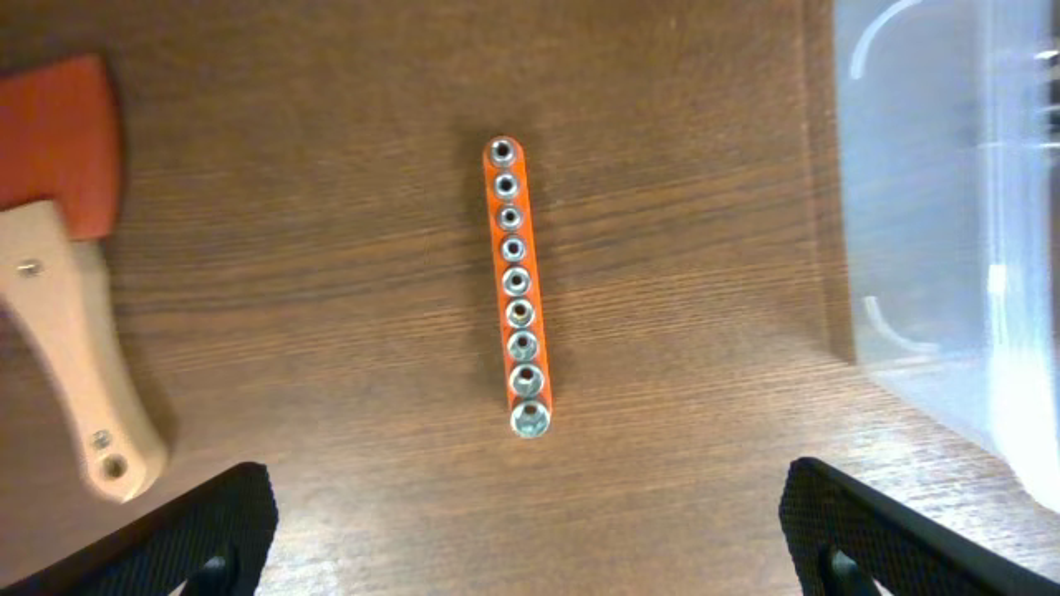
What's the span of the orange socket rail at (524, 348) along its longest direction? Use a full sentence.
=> The longest measurement of the orange socket rail at (524, 348) is around 12.0 cm.
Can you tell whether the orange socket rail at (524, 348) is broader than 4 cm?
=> No
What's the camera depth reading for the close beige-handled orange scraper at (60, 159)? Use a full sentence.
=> Looking through the camera, the close beige-handled orange scraper at (60, 159) is about 21.4 cm away.
